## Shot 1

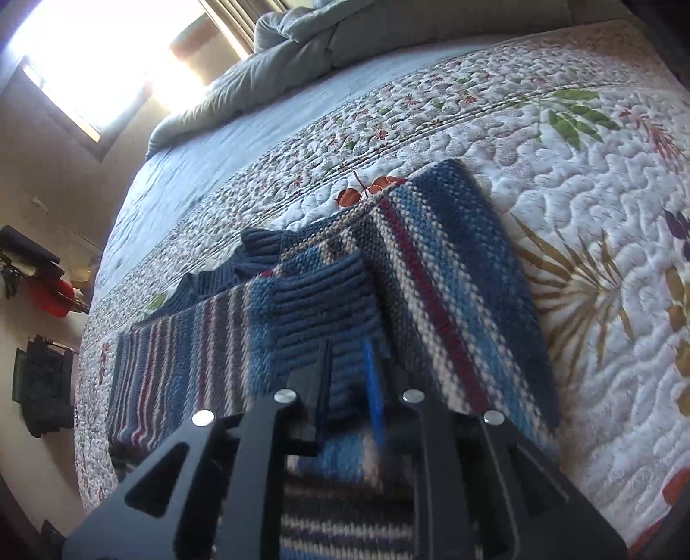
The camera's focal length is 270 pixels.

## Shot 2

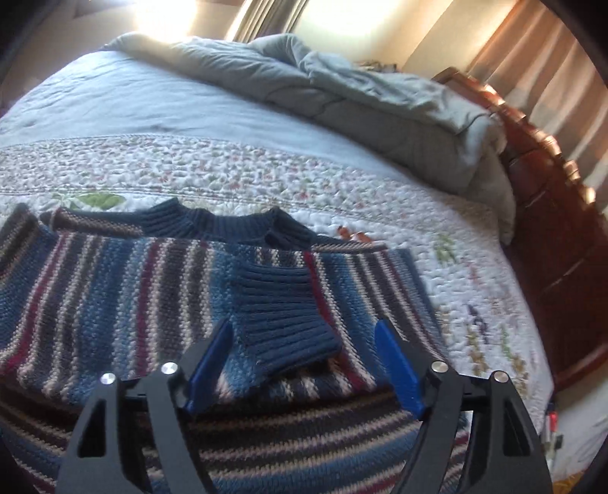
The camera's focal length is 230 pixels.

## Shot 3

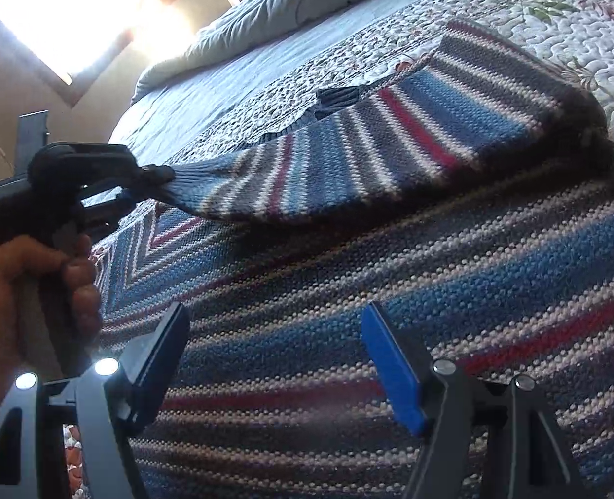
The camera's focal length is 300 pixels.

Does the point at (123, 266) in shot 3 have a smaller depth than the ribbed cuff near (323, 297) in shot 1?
no
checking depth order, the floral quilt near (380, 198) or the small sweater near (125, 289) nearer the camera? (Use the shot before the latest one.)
small sweater
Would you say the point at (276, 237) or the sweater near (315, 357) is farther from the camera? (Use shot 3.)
point at (276, 237)
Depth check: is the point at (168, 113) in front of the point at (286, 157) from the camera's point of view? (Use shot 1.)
no
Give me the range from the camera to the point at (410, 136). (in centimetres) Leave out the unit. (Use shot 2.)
52.8
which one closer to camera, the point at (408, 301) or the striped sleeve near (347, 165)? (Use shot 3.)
point at (408, 301)
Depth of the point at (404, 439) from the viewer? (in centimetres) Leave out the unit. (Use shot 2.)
15.6
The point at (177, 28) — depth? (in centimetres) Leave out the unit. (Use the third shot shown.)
132.5
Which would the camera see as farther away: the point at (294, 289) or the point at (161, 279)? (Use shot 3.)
point at (161, 279)
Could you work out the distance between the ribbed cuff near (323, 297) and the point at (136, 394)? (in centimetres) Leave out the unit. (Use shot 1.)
26.7
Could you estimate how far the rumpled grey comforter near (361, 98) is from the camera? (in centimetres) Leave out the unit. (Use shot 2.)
49.3
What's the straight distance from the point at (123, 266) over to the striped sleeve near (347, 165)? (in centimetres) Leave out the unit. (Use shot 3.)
30.7
